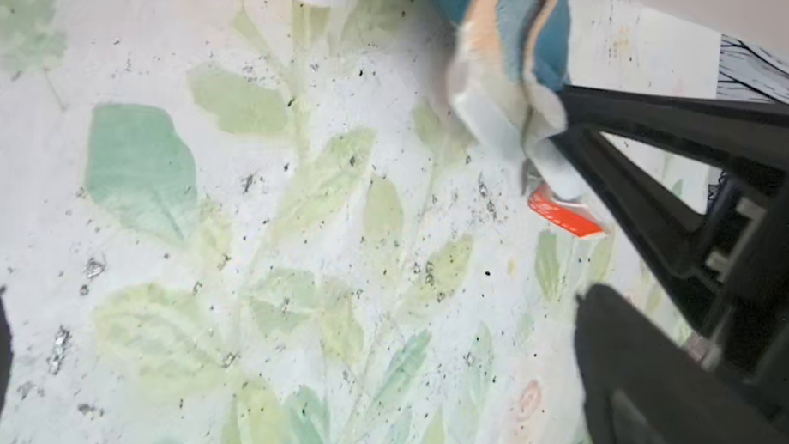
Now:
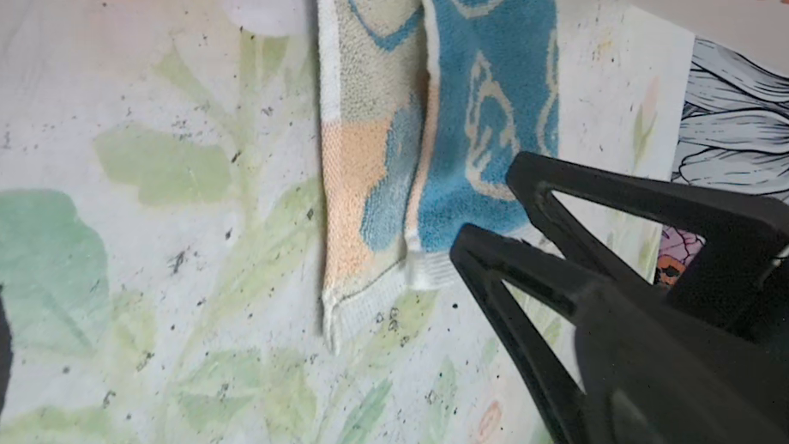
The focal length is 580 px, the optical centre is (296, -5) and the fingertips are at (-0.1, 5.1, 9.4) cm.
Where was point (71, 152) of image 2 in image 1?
[171, 80]
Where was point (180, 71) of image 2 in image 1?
[248, 27]
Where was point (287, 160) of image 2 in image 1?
[331, 111]
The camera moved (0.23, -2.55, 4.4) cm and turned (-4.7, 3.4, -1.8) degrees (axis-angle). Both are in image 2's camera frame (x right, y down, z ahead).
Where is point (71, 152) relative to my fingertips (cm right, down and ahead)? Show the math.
Match in image 1: (171, 80)
Lens distortion: small
Without the rotation = (171, 80) rotated by (4.7, -3.4, 1.8) degrees = (134, 28)
Disparity in y = 28 − 152 = -124 px
Pixels from centre = 28 − (-5) = 33 px
Depth = (focal length × move down − pixels from centre × move ahead) ÷ disparity = (580 × (-2.55) − 33 × 4.4) ÷ (-124) = (-1479 − 145.2) ÷ (-124) = -1624.2 ÷ (-124) = 13.1 cm
Right of the camera ≈ -5.1 cm
Down from the camera ≈ 3.3 cm
Offset = (right, down, depth) − fingertips = (-5.1, 3.3, 13.1) − (-0.1, 5.1, 9.4) = (-5.0, -1.8, 3.7) cm
Between the fingers? no
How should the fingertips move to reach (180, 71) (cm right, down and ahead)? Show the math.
Match in image 1: (248, 27)
Lens distortion: small
Without the rotation = (248, 27) rotated by (4.7, -3.4, 1.8) degrees = (213, -23)
Disparity in y = -23 − 71 = -94 px
Pixels from centre = -23 − (-5) = -18 px
Depth = (focal length × move down − pixels from centre × move ahead) ÷ disparity = (580 × (-2.55) − (-18) × 4.4) ÷ (-94) = (-1479 − (-79.2)) ÷ (-94) = -1399.8 ÷ (-94) = 14.9 cm
Right of the camera ≈ -3.0 cm
Down from the camera ≈ 1.8 cm
Offset = (right, down, depth) − fingertips = (-3.0, 1.8, 14.9) − (-0.1, 5.1, 9.4) = (-2.9, -3.3, 5.5) cm
Between the fingers? no
